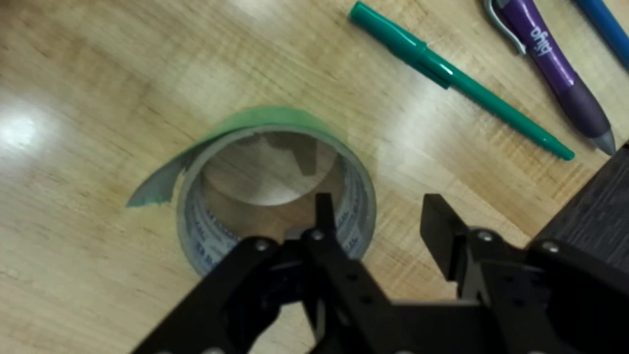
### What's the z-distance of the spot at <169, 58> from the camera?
Depth: 16.8 cm.

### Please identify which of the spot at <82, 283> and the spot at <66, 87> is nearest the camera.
The spot at <66, 87> is the nearer one.

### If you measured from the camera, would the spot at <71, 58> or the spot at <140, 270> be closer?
The spot at <71, 58>, by the look of it.

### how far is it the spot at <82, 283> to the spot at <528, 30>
Around 26.7 cm.

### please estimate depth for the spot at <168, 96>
About 17.3 cm.

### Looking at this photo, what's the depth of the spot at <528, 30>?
Its depth is about 17.6 cm.

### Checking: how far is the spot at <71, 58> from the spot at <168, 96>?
Roughly 4.4 cm.

